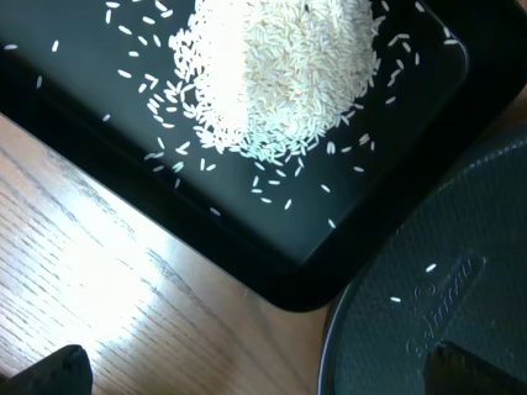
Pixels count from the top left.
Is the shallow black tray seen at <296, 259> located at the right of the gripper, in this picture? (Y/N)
Y

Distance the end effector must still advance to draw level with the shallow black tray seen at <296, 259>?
around 14.4 cm

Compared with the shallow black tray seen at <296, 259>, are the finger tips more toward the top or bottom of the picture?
bottom

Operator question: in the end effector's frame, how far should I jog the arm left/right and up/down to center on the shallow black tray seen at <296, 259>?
2.4 cm to the right / 5.9 cm down

